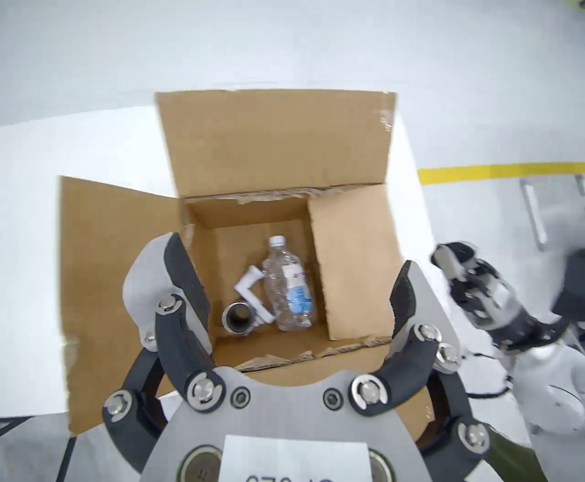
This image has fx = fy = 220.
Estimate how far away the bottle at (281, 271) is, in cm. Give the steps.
Actual size ≈ 17.2 cm
Opposite edges: (271, 236), (299, 329)
Size in pixels = √((299 - 271)² + (329 - 236)²) = 97 px
Depth = focal length · actual size / size in pixels = 220 · 17.2 / 97 = 39.0 cm
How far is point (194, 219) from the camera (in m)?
0.346
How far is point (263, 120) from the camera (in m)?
0.268
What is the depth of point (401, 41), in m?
1.408
